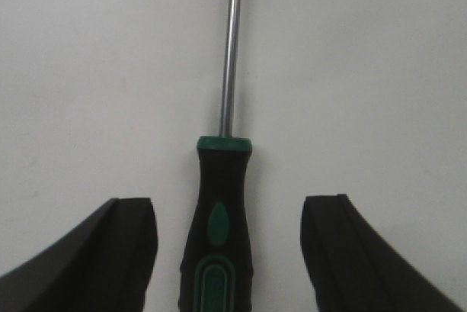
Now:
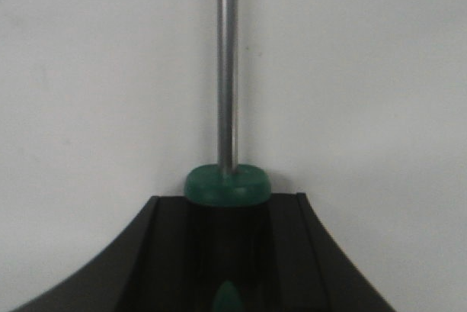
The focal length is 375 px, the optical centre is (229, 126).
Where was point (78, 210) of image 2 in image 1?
[142, 177]
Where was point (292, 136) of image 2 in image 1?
[285, 134]
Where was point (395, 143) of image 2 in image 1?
[354, 142]
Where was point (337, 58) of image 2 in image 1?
[313, 85]
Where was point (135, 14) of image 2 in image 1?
[191, 54]
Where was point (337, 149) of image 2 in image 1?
[314, 145]
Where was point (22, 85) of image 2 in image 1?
[119, 94]
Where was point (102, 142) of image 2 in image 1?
[163, 131]
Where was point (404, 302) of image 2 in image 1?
hidden
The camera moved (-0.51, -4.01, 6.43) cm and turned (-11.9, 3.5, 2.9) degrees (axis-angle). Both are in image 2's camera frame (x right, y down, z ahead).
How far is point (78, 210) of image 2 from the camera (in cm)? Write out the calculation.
Match in image 1: (142, 177)
Lens distortion: small
Corrected for the turn = (142, 177) rotated by (11.9, -3.5, -2.9) degrees = (119, 104)
Disparity in y = 104 - 210 = -106 px
Pixels from centre = 104 - 126 = -22 px
Depth = (focal length * move down - pixels from centre * move ahead) / disparity = (375 * (-4.01) - (-22) * 6.43) / (-106) = (-1503.75 - (-141.46)) / (-106) = -1362.29 / (-106) = 12.9 cm
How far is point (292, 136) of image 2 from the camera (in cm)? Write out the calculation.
Match in image 1: (285, 134)
Lens distortion: small
Corrected for the turn = (285, 134) rotated by (11.9, -3.5, -2.9) degrees = (261, 53)
Disparity in y = 53 - 136 = -83 px
Pixels from centre = 53 - 126 = -73 px
Depth = (focal length * move down - pixels from centre * move ahead) / disparity = (375 * (-4.01) - (-73) * 6.43) / (-83) = (-1503.75 - (-469.39)) / (-83) = -1034.36 / (-83) = 12.5 cm
